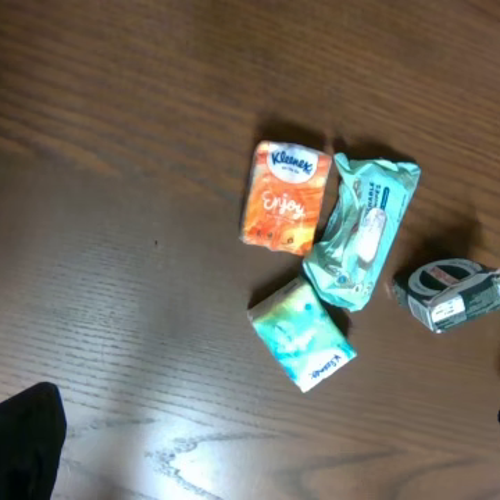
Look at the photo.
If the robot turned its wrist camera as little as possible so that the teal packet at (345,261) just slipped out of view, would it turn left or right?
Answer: left
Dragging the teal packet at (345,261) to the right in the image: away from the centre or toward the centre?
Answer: away from the centre
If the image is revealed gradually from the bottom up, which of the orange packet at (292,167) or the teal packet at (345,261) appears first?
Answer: the teal packet
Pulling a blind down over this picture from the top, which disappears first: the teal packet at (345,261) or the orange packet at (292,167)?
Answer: the orange packet
